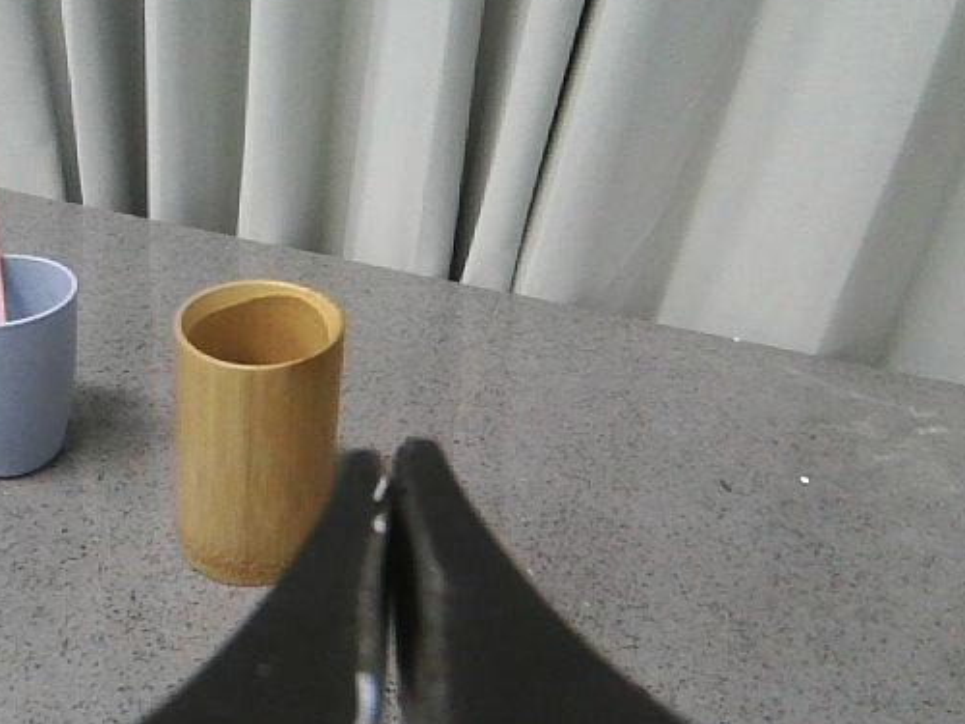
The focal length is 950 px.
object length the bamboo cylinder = 149 mm
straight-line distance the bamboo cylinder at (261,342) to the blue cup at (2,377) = 129 mm
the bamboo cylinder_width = 75 mm
